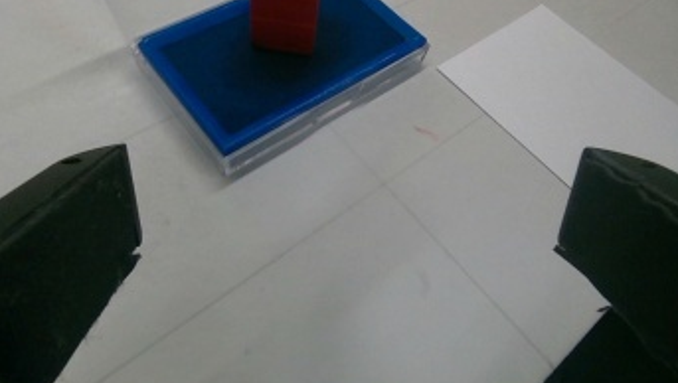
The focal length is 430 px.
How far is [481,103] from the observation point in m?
0.25

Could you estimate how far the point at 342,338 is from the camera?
0.17 m

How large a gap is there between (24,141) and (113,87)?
0.05 metres

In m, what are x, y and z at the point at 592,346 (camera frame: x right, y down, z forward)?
(0.108, 0.066, 0.186)

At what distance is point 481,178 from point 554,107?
2.89 inches

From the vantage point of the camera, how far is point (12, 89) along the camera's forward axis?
209mm

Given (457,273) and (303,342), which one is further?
(457,273)

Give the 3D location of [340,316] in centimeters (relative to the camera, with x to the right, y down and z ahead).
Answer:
(0.1, 5.2, 17.7)

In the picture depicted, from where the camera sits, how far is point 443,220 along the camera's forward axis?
207 mm

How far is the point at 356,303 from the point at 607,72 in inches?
8.70

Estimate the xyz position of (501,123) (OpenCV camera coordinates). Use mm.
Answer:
(89, -38, 241)

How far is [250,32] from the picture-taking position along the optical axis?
0.22 m

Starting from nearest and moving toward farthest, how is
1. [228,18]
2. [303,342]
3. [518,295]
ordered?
[303,342] → [518,295] → [228,18]

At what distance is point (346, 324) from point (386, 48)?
149mm

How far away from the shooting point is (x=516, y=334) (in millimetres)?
185

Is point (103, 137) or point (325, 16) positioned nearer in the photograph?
point (103, 137)

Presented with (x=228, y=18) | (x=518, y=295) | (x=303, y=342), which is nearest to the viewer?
(x=303, y=342)

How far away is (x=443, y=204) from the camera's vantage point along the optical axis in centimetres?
21.1

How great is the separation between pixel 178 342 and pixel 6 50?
0.608 ft

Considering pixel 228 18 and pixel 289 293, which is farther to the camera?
pixel 228 18

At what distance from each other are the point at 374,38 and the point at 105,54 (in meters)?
0.15

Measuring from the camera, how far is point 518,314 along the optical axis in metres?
0.19

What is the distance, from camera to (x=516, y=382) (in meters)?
0.17
